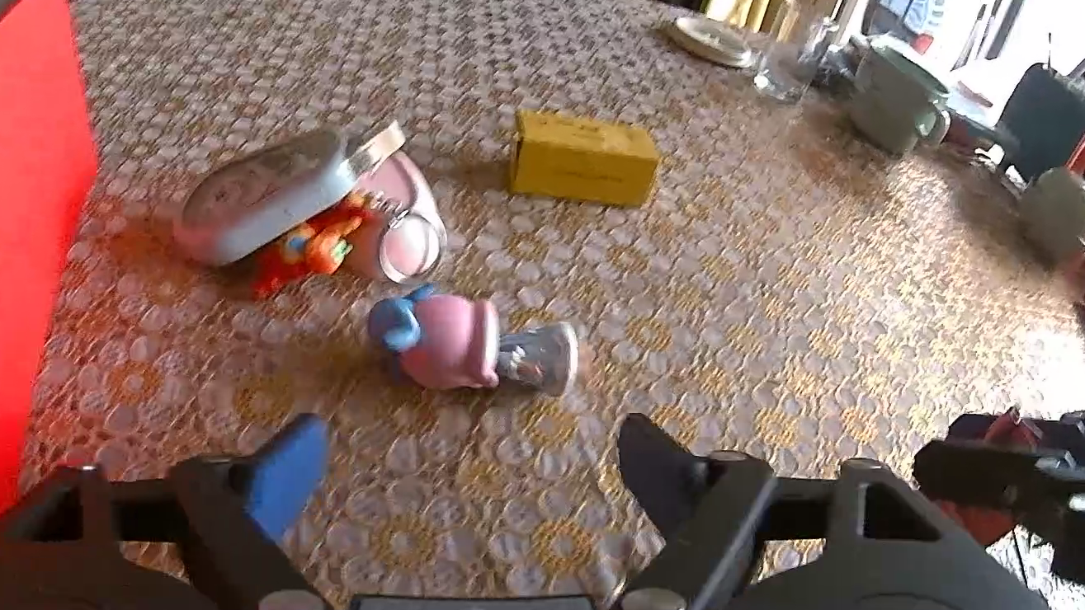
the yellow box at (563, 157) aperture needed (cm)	4.0
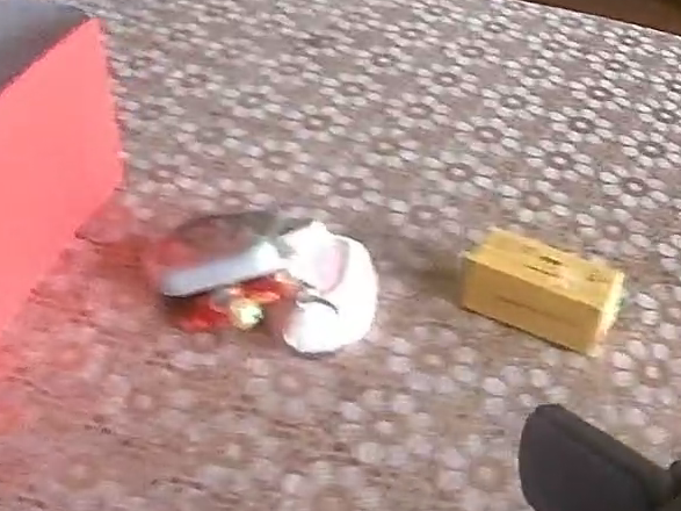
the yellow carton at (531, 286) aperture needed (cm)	4.1
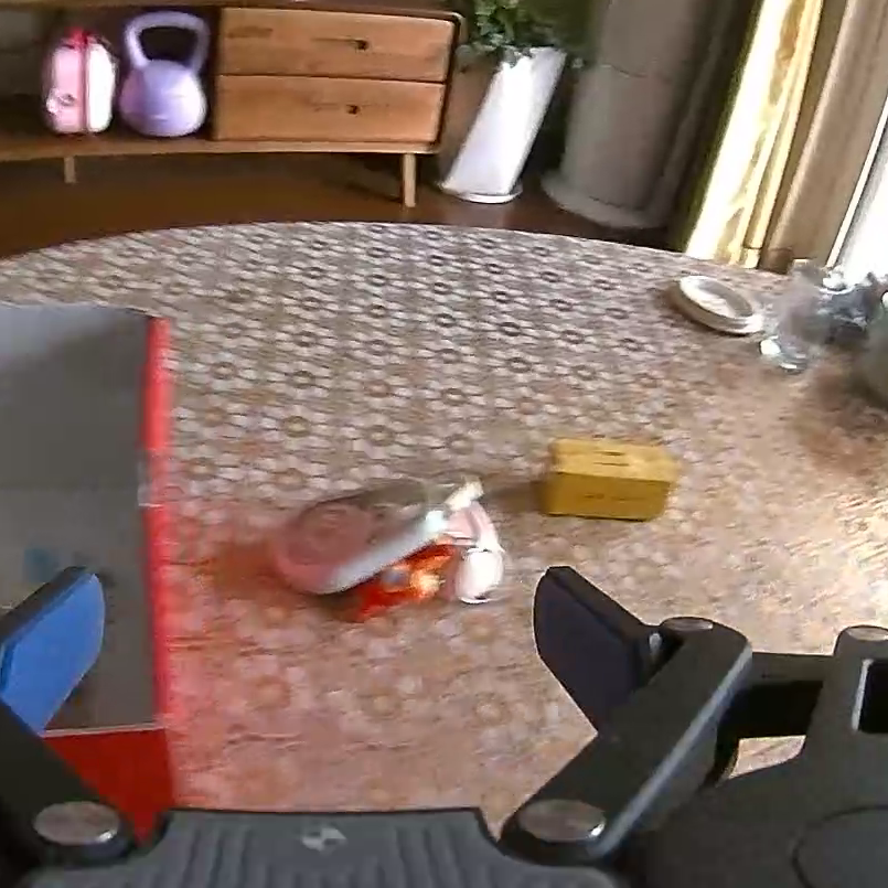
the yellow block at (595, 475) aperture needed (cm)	4.2
